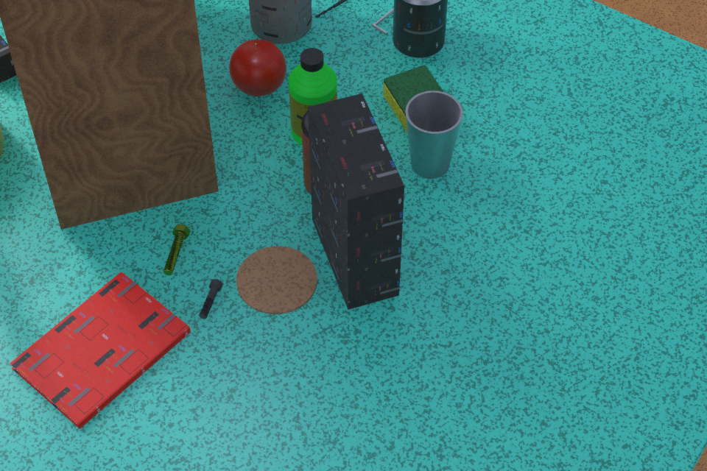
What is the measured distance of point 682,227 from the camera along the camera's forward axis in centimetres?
175.0

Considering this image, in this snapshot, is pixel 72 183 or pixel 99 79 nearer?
pixel 99 79

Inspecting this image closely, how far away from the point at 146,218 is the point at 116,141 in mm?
142

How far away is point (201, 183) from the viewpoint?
5.779ft

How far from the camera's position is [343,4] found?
199.2 centimetres

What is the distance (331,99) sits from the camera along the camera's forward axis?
1.770 metres

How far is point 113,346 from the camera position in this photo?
1.629m

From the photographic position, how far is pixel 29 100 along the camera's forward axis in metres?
1.553

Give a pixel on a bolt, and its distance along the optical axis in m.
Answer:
[210, 297], 1.671 m

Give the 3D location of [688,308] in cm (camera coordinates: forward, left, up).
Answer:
(167.6, -41.1, -9.0)

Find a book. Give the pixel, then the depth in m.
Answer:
[100,349], 1.627 m

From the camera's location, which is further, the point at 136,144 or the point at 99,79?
the point at 136,144

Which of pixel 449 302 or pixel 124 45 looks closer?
pixel 124 45

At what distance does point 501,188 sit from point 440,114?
0.126 m

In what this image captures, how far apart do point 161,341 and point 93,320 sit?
0.296ft

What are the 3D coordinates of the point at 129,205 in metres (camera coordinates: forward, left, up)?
(1.752, 0.287, 0.038)

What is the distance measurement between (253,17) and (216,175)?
284 millimetres

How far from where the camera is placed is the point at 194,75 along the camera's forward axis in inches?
63.09

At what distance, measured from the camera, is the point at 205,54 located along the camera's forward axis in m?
1.932
